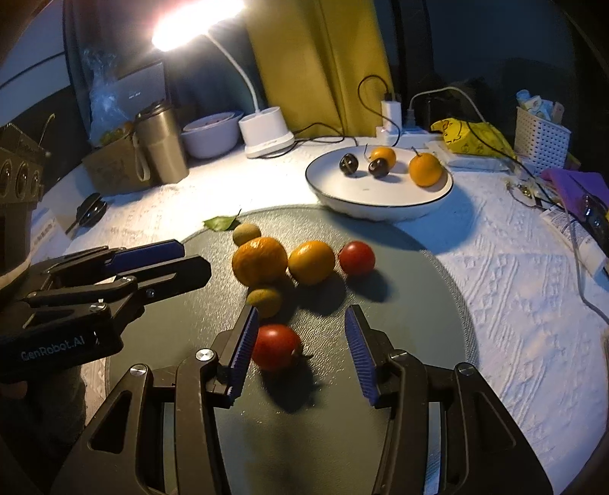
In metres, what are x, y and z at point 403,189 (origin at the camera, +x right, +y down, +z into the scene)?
(0.122, -0.072, 0.256)

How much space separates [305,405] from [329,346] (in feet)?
0.139

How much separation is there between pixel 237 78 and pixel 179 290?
0.451 metres

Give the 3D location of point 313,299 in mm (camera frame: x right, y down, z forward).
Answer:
(9, 37, 174)

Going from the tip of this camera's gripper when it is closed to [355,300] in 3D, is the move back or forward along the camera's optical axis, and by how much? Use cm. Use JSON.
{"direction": "forward", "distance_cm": 3.7}

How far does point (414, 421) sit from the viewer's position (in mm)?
45

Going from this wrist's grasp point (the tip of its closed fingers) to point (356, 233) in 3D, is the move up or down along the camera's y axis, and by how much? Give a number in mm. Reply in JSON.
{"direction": "up", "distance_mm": 52}

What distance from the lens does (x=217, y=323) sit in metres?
0.170

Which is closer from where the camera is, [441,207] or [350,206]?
[350,206]

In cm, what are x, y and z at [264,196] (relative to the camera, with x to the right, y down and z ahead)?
(-4.9, -7.0, 30.4)

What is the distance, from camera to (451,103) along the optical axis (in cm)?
29.8

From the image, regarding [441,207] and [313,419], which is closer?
[313,419]

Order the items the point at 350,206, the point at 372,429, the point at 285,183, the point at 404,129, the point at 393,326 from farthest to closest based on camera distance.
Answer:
the point at 404,129
the point at 285,183
the point at 350,206
the point at 393,326
the point at 372,429

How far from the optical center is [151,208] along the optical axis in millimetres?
345

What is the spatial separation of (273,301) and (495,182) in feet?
1.157

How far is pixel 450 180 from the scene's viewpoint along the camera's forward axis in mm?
217

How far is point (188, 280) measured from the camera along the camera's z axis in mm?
117

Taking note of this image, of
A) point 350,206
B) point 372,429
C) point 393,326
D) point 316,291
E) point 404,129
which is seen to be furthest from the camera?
point 404,129

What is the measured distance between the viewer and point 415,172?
24.4 cm

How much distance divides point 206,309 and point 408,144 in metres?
0.402

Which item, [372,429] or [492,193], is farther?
[492,193]

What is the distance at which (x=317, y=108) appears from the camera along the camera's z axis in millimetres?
419

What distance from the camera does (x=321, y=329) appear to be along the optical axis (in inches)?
6.05

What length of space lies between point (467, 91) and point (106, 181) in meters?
0.902

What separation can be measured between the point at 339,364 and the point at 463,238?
170 millimetres

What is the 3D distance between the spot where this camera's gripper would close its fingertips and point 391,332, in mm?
63

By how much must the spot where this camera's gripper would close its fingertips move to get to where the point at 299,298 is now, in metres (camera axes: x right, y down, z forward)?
(-0.003, 0.001, 0.047)
